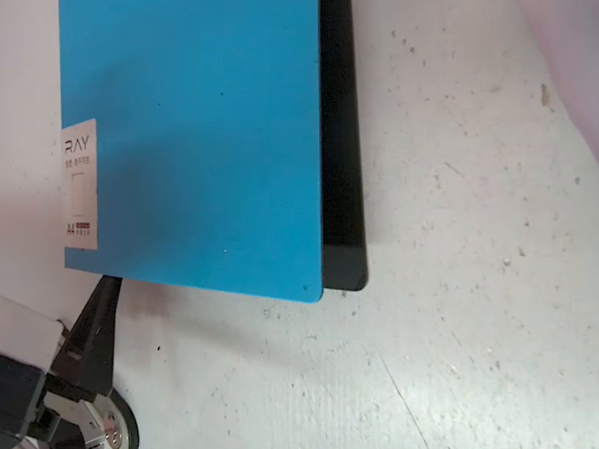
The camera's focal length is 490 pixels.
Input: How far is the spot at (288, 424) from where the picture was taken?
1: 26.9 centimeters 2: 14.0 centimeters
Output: 1
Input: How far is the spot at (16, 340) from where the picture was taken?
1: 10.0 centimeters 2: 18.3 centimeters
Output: 2
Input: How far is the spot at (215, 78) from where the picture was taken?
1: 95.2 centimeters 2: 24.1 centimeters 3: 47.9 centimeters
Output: 2
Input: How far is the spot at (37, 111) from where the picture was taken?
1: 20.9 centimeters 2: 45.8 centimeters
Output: 2
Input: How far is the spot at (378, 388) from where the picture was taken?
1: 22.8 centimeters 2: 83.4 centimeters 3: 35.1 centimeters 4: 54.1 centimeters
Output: 1
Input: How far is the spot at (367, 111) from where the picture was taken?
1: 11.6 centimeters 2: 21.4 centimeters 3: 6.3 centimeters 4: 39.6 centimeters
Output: 2
